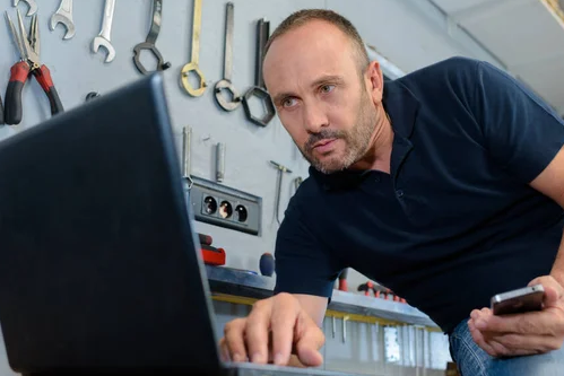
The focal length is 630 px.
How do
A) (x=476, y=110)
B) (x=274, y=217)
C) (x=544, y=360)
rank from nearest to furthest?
(x=544, y=360), (x=476, y=110), (x=274, y=217)

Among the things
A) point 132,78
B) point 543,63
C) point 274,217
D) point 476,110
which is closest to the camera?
point 476,110

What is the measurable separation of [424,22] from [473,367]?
2.04 meters

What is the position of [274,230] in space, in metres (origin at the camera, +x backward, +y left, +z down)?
(-1.70, 0.02, 0.12)

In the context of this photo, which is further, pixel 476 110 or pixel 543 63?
pixel 543 63

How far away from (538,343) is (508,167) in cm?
38

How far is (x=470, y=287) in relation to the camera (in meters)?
0.95

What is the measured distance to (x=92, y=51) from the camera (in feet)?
4.50

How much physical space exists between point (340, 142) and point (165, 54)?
0.65m

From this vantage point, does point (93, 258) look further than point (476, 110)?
No

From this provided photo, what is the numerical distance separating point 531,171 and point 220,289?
2.27 ft

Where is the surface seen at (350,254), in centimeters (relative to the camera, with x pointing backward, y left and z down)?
(-110, -12, 12)

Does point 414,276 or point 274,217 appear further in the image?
point 274,217

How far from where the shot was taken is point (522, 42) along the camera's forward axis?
9.13 feet

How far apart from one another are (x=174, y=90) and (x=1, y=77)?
429 millimetres

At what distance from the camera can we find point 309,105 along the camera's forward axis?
1.08 m

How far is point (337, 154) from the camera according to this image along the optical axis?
3.53ft

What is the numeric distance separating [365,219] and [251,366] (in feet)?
2.16

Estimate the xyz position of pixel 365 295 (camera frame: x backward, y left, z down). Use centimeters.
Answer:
(-168, -23, 29)

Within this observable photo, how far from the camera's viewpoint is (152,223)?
0.41 m

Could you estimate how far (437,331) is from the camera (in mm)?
2249

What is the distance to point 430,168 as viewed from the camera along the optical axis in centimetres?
102

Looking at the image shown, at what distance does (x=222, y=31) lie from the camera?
1.71 meters
